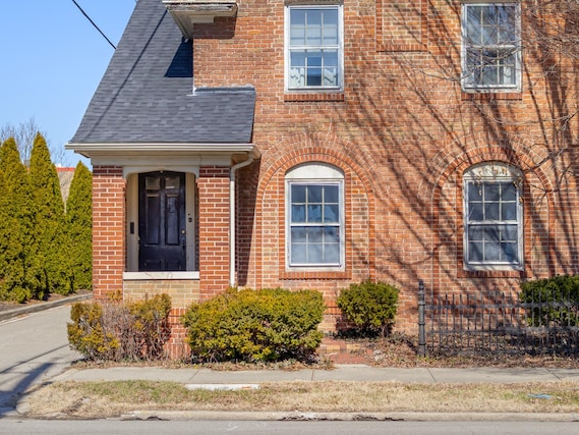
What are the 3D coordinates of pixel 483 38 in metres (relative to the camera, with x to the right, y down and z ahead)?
(3.73, -3.44, 14.64)

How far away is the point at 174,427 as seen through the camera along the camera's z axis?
27.5ft

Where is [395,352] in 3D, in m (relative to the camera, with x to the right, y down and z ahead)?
(1.77, 2.27, 12.77)

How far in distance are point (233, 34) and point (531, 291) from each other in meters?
7.27

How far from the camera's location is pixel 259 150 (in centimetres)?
1453

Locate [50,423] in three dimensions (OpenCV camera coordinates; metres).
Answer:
(-2.72, 2.34, 8.62)

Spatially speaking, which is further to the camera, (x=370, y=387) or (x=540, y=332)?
(x=540, y=332)

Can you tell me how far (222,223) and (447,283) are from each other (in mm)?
4515

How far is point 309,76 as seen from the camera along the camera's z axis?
1473cm

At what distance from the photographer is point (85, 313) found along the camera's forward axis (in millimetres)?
12057

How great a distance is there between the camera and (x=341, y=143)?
1455 cm

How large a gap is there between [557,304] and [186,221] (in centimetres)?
706

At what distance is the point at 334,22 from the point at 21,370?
852cm

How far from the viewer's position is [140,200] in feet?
50.2

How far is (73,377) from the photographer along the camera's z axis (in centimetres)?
1106

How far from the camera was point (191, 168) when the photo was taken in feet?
43.5

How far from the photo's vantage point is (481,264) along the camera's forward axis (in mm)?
14584

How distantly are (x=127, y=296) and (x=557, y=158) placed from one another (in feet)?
26.2

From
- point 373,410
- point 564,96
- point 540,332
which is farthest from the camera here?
point 564,96

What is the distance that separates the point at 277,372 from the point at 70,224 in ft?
53.3

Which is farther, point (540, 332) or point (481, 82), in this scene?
point (481, 82)

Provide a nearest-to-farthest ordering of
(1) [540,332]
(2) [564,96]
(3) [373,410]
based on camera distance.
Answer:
(3) [373,410] < (1) [540,332] < (2) [564,96]
